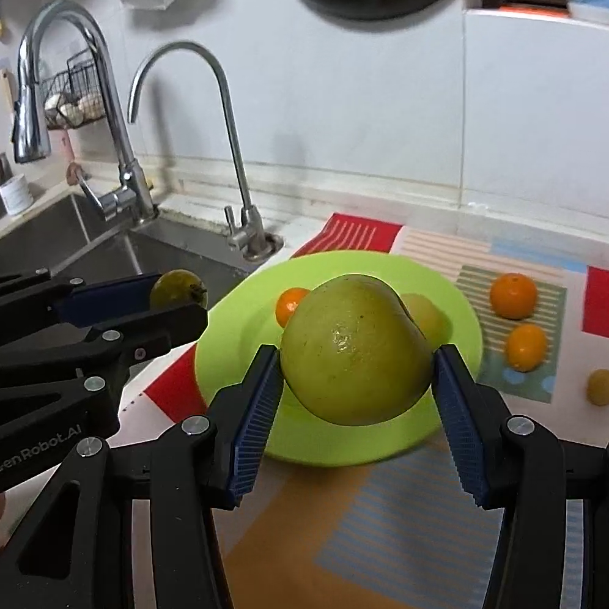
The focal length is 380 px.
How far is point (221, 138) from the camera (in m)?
0.518
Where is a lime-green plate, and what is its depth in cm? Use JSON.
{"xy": [244, 323], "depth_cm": 30.6}
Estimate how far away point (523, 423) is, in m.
0.073
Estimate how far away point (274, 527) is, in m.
0.170
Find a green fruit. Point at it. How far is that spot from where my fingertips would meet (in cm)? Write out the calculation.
Where the fingertips would meet: pixel (360, 355), depth ≈ 12.9 cm
Green fruit: pixel (356, 361), depth ≈ 9.8 cm
Forward = object depth - fingertip depth = 9.8 - 12.9 = -3.1 cm
Right of the fingertips ≈ -0.1 cm
Down from the fingertips ≈ -0.7 cm
Distance = √(forward² + right² + down²) = √((-3.1)² + (-0.1)² + (-0.7)²) = 3.2 cm
